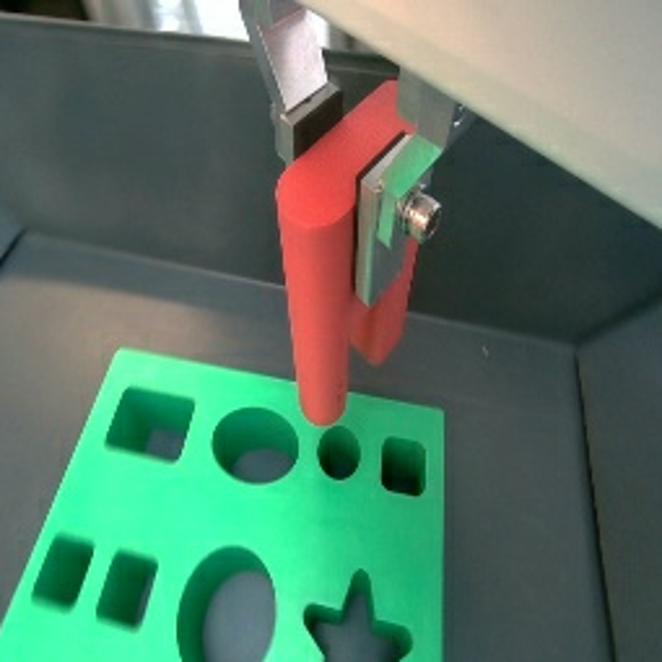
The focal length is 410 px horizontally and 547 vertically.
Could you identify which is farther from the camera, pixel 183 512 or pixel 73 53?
pixel 73 53

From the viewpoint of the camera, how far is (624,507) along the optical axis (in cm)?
26.4

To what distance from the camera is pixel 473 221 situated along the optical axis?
30.9 cm

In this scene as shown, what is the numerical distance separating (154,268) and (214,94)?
15.1 cm

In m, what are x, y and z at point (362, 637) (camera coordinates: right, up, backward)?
(0.019, -0.141, -0.247)

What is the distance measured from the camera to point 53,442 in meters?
0.308

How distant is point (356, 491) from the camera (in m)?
0.240

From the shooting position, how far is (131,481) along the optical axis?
0.799 ft

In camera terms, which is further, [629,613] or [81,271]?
[81,271]

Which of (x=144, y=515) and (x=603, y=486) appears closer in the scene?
(x=144, y=515)

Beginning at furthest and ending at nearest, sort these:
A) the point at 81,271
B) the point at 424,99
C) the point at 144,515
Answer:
the point at 81,271
the point at 144,515
the point at 424,99

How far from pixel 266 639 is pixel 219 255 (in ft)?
0.791

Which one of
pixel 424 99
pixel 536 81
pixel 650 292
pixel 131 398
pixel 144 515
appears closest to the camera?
pixel 536 81

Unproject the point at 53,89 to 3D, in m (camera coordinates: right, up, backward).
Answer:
(-0.225, 0.147, -0.320)

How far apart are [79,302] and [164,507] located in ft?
0.701

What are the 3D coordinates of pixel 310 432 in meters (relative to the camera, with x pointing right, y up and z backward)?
(-0.013, -0.048, -0.258)

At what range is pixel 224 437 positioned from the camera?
0.895ft

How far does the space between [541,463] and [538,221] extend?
13.3cm

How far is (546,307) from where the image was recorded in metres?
0.329

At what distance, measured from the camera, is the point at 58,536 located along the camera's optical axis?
0.755ft

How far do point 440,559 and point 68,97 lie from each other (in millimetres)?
374

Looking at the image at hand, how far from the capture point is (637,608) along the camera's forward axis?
0.240 metres

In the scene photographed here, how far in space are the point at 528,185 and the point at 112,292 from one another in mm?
358
